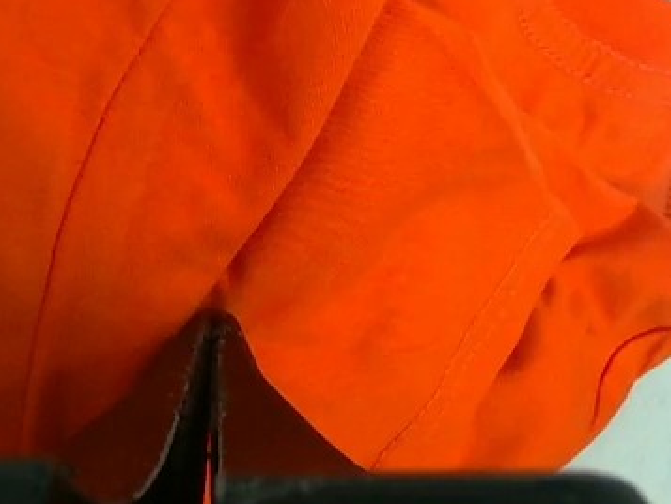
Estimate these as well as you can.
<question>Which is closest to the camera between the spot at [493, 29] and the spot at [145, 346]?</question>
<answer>The spot at [145, 346]</answer>
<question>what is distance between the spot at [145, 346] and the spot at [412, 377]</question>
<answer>7cm</answer>
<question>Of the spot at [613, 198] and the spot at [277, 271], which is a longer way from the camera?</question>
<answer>The spot at [613, 198]</answer>
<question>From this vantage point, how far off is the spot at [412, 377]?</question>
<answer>18cm</answer>
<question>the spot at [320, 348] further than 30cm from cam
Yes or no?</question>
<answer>No</answer>
